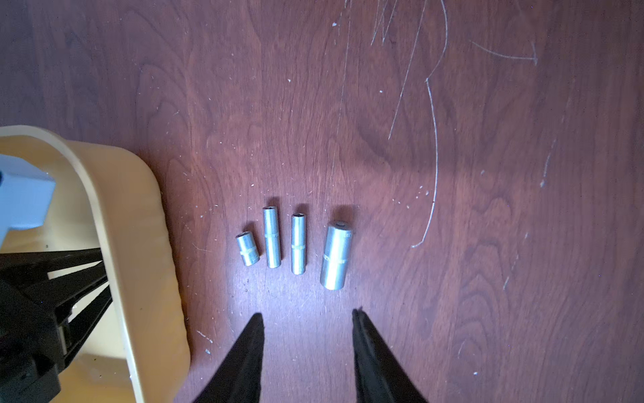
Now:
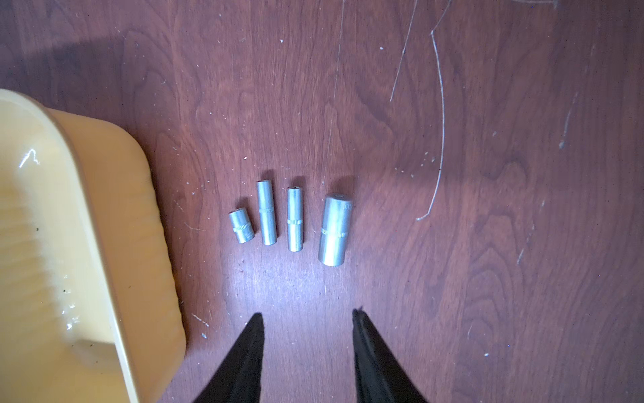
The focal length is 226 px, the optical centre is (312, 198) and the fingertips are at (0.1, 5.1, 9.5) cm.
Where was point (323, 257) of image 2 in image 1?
[325, 281]
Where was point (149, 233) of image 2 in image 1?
[159, 252]
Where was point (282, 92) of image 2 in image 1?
[289, 126]
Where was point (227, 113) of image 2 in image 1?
[237, 143]
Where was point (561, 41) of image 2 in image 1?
[542, 93]
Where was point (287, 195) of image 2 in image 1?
[292, 222]
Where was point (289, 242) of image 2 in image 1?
[293, 266]
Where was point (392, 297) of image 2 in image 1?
[388, 318]
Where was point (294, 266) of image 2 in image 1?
[296, 287]
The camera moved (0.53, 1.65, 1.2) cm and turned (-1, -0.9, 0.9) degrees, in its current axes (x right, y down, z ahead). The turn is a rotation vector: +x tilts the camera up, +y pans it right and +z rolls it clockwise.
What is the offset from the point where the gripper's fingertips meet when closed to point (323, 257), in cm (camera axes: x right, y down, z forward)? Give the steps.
Same point in image 1: (325, 281)
Lens distortion: small, but non-square pixels can throw off triangulation
Estimated depth ~ 16.2 cm
Right of the camera ~ 0.8 cm
Down from the camera ~ 3.9 cm
Offset = (right, down, depth) - fingertips = (0.8, 3.9, 16.2) - (0.1, 5.1, 9.5) = (0.7, -1.2, 6.7) cm
Between the fingers? no
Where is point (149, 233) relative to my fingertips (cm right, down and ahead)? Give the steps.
Same point in image 1: (159, 252)
Lens distortion: small, but non-square pixels can throw off triangulation
Estimated depth ~ 17.9 cm
Right of the camera ~ -13.0 cm
Down from the camera ~ 2.6 cm
Offset = (right, down, depth) - fingertips = (-13.0, 2.6, 17.9) - (0.1, 5.1, 9.5) = (-13.1, -2.5, 8.4) cm
Between the fingers? no
